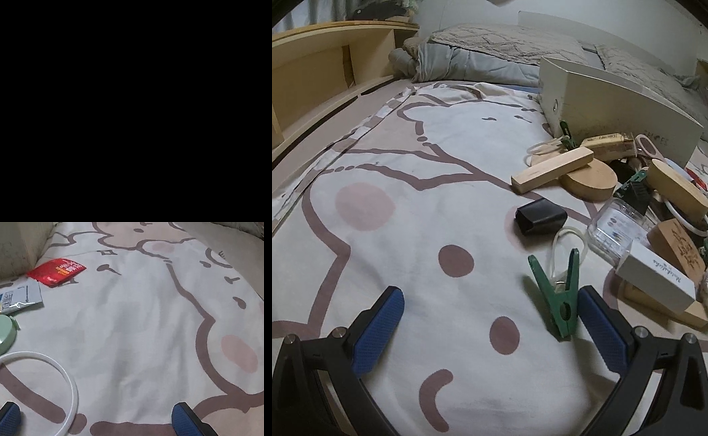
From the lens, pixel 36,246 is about 25 centimetres away.
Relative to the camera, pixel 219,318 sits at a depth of 18 centimetres.
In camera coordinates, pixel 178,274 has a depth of 24 centimetres.
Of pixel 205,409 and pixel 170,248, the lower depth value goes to pixel 205,409.
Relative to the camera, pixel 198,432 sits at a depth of 8 centimetres.
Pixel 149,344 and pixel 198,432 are 8 centimetres apart.
